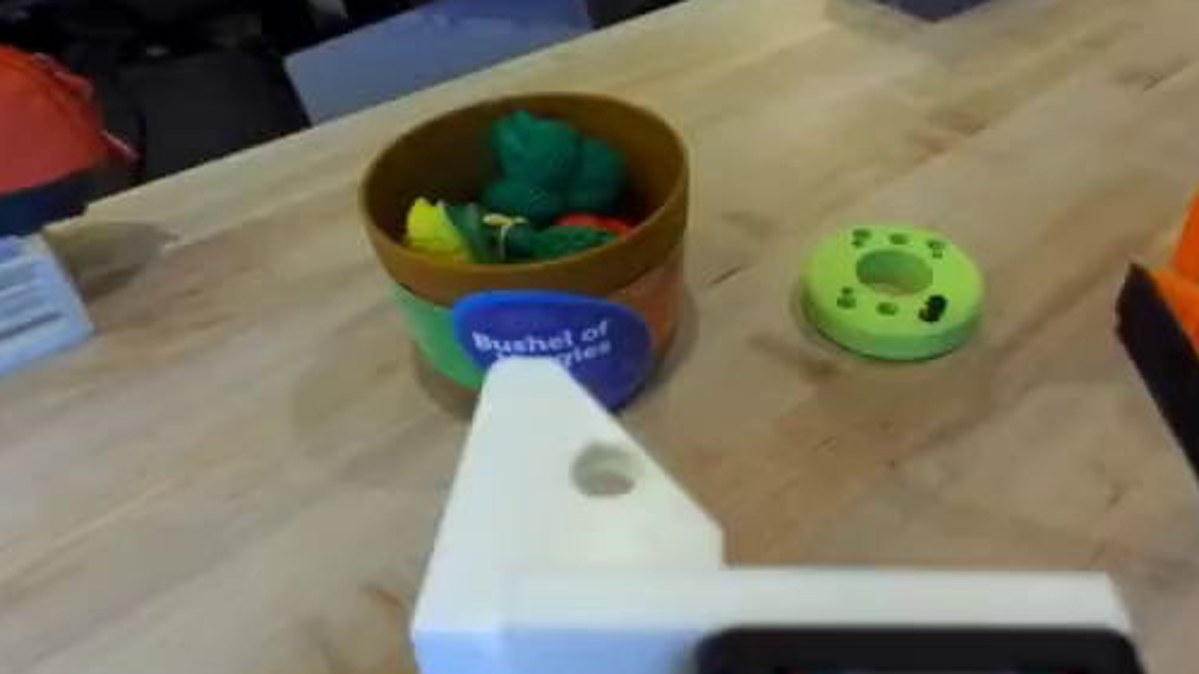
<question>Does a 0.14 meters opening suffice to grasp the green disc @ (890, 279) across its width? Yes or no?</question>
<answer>yes</answer>
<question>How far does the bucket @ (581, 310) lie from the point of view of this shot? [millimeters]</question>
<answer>332</answer>
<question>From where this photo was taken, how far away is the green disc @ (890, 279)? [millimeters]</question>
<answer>452</answer>
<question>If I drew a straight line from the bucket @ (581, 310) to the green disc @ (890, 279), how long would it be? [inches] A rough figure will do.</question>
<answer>7</answer>
